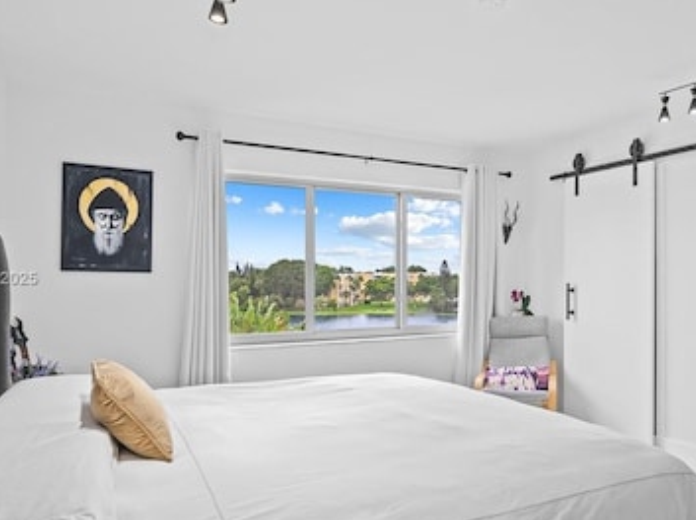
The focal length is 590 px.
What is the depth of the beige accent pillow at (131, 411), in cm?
181.0
